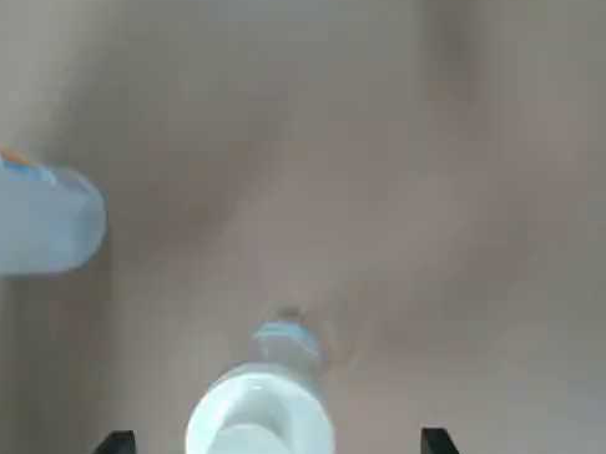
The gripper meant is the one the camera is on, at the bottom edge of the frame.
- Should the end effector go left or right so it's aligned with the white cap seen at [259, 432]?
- left
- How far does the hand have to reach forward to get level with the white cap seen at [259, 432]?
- about 0.05 meters
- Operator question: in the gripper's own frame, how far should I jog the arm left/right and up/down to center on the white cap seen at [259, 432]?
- 0.01 meters to the left; 0.02 meters down
